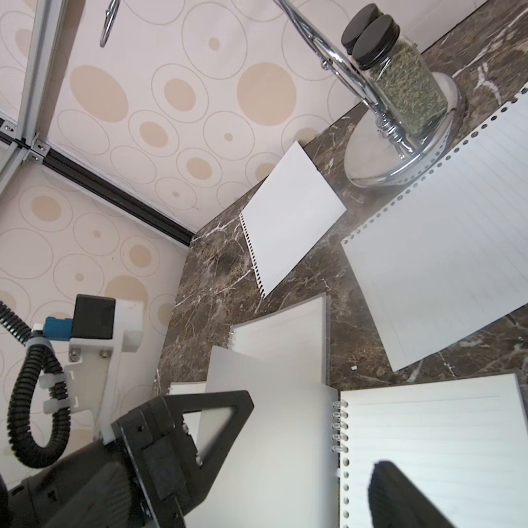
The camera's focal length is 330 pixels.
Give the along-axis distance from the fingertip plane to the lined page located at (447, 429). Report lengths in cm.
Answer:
11.9
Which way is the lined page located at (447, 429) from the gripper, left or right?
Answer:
right
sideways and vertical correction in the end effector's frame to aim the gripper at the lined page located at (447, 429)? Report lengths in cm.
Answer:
right by 15.0, then down by 11.0
